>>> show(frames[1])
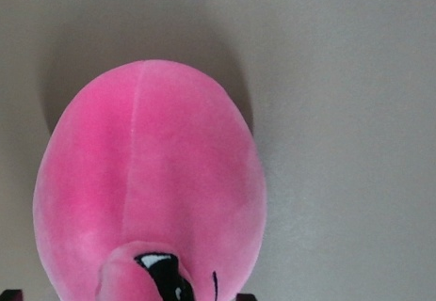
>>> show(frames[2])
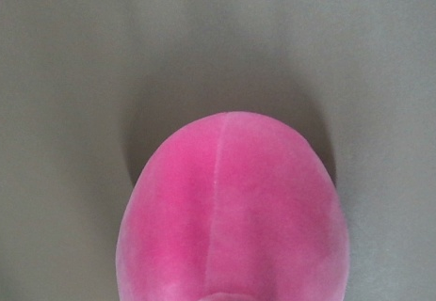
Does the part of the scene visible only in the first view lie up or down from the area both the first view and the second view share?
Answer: Down.
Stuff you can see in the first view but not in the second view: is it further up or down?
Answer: Down.
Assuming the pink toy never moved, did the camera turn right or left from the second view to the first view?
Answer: Right.
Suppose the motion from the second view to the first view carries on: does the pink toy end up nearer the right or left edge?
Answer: Left.
